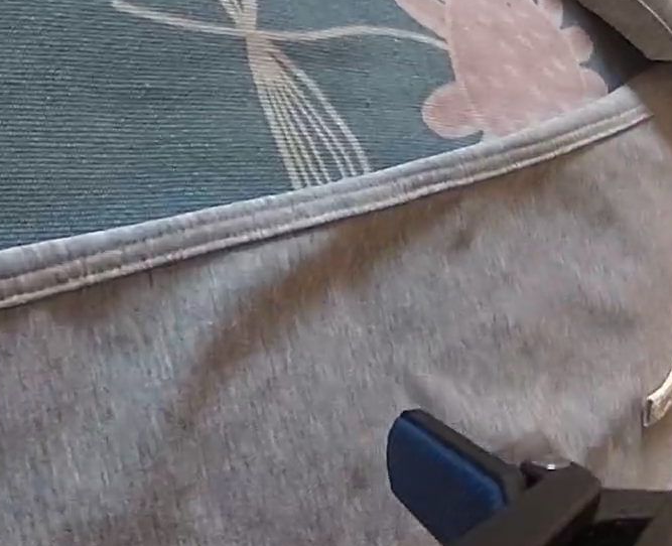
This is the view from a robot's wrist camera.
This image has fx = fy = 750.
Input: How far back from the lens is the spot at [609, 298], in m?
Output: Approximately 0.327 metres
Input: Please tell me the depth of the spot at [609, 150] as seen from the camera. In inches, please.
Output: Approximately 13.4 inches
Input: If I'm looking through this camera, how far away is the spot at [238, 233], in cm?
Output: Approximately 20.8 centimetres
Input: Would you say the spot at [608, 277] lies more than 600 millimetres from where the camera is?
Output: No
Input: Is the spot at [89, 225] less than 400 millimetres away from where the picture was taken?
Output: Yes
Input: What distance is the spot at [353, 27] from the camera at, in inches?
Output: Approximately 10.1 inches
